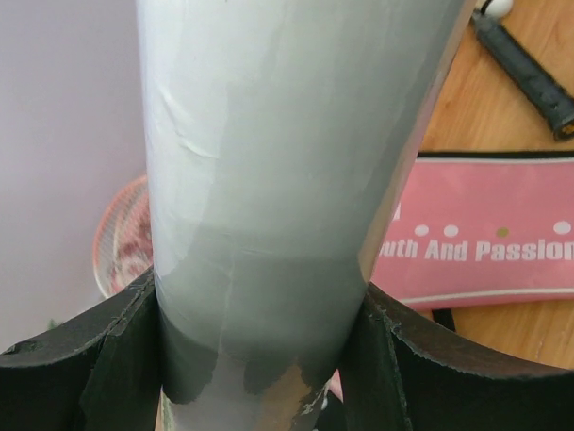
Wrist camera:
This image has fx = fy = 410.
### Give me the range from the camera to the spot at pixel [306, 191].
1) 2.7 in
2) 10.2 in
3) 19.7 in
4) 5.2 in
1

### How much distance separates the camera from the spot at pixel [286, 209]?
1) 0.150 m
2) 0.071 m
2

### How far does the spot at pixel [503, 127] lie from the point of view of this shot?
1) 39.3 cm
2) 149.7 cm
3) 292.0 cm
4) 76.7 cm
1

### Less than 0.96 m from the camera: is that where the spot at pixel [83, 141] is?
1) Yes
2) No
1

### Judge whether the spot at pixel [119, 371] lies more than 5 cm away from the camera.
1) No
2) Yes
2

